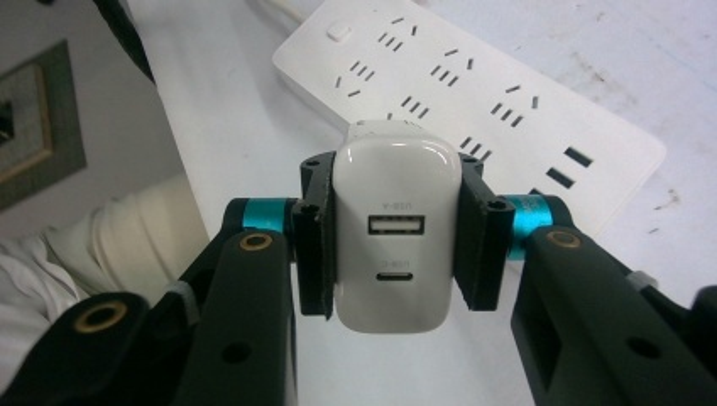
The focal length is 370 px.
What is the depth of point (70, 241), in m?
0.389
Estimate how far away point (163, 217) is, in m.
0.381
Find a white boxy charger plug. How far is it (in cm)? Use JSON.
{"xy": [396, 164], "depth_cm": 9.2}
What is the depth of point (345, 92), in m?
0.220
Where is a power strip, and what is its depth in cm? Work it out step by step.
Pixel: (379, 63)
Edge pixels: (303, 24), (623, 203)
Apparent size = sqrt((623 - 303)^2 + (203 - 24)^2) = 367 px
Real size: about 21.1 cm
Distance from the camera = focal length * real size / apparent size = 370 * 21.1 / 367 = 21.3 cm
